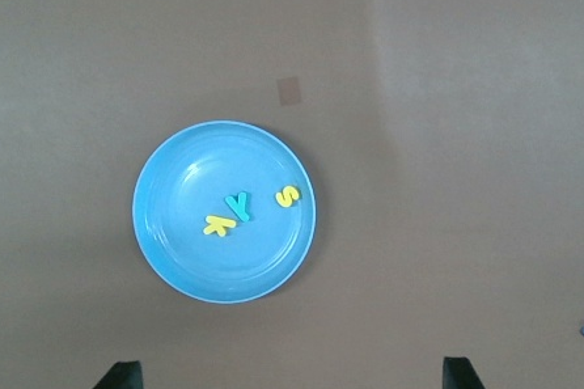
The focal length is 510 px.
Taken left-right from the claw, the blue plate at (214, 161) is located 11.6 cm left.
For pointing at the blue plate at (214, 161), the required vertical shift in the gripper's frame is up.
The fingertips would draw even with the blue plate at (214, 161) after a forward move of 40.2 cm.
